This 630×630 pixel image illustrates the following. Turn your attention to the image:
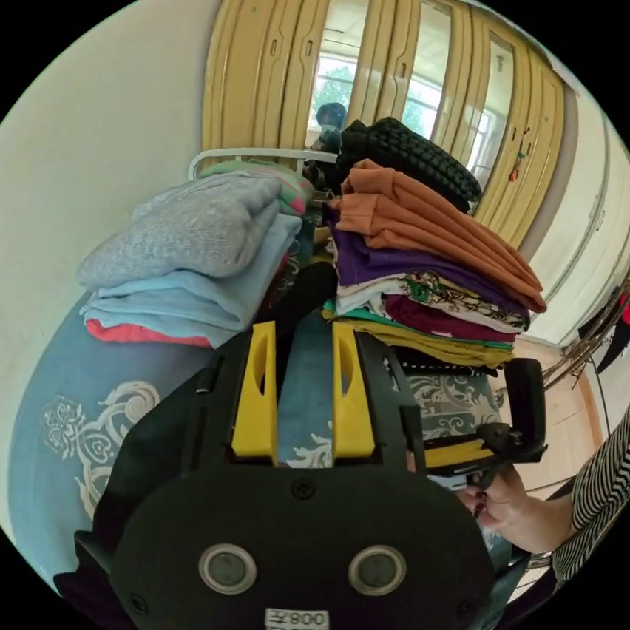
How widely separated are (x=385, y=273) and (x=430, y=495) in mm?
189

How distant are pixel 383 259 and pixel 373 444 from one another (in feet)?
0.57

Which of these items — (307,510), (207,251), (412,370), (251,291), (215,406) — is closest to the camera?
(307,510)

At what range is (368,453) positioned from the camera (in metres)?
0.06

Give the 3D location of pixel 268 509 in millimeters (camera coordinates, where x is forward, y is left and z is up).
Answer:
(37, 11, -49)

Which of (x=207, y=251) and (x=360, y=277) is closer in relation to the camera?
(x=207, y=251)

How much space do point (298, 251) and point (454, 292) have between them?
328mm

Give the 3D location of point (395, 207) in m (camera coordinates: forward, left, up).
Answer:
(0.201, -0.088, 0.118)

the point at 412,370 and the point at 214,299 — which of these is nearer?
the point at 214,299

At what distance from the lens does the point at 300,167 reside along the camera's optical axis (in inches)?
23.42

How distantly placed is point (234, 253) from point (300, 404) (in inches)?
6.93

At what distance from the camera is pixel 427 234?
0.639 ft

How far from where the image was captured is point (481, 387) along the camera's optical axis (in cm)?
26.7

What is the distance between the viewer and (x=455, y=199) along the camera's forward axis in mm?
393

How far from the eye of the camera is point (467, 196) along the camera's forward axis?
14.92 inches

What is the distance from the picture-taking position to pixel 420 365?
0.879ft

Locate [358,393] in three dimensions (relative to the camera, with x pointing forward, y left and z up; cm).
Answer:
(7.8, -1.8, -3.1)

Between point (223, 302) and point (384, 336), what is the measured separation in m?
0.19

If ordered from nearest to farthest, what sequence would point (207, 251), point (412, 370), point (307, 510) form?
point (307, 510) → point (207, 251) → point (412, 370)

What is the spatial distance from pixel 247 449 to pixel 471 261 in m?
0.26

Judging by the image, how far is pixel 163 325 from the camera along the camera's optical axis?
0.17 meters

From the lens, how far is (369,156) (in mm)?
370

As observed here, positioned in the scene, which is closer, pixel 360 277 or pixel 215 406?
pixel 215 406
